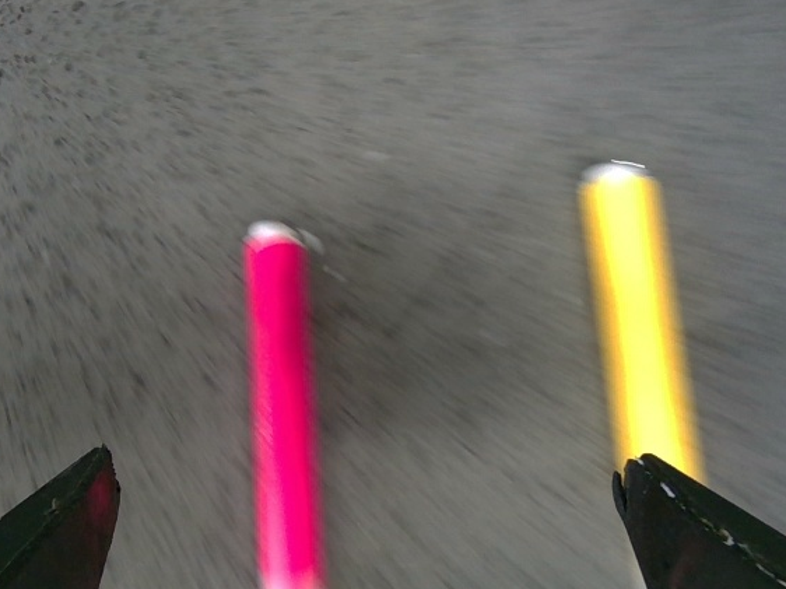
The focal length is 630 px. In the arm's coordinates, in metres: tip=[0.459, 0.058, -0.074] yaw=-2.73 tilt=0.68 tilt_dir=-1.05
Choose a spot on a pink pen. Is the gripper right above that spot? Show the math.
Pink pen: at (274, 251)
Where the gripper would land: (356, 430)
Offset right in the picture: about -0.022 m
Offset up in the picture: about 0.057 m
Picture right, in the arm's axes = (cos(yaw), sin(yaw)) = (cos(-2.73), sin(-2.73)) = (-0.916, -0.400)
Picture up, in the arm's axes = (-sin(yaw), cos(yaw)) = (0.400, -0.916)
Move = offset right * picture right + offset up * picture up = -0.022 * (-0.916, -0.400) + 0.057 * (0.400, -0.916) = (0.043, -0.043) m
Goal = tip + move = (0.459, 0.058) + (0.043, -0.043) = (0.502, 0.015) m
Length of the move = sqrt(0.043^2 + (-0.043)^2) = 0.061 m
Lined up (within 0.02 m)? 0.061 >= 0.02, so no
